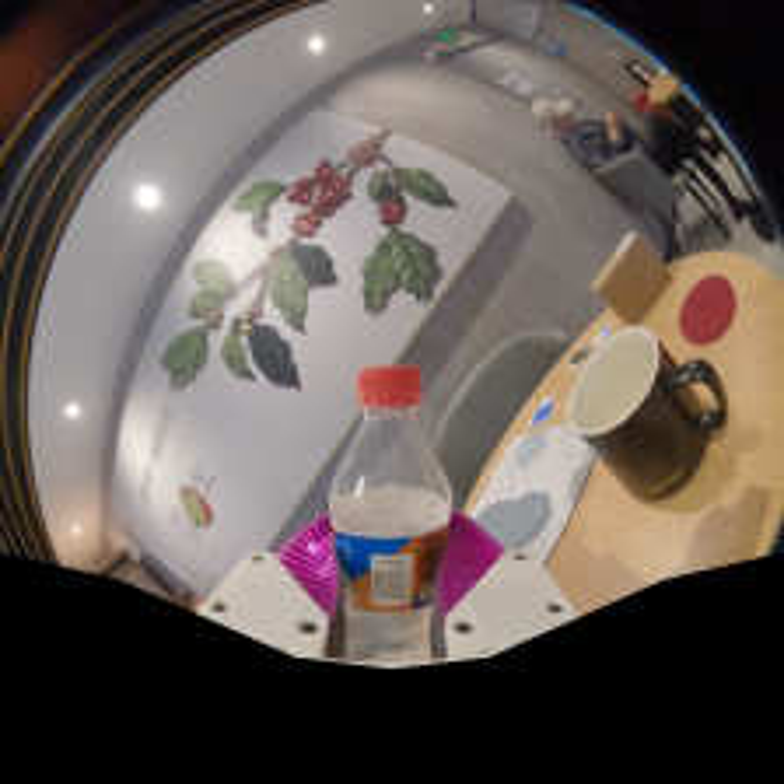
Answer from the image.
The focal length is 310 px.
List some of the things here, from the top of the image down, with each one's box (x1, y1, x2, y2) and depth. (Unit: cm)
- wooden block: [592, 231, 672, 322]; 26.1 cm
- gray chair: [430, 329, 570, 511]; 106.5 cm
- white printed paper: [469, 427, 595, 564]; 32.4 cm

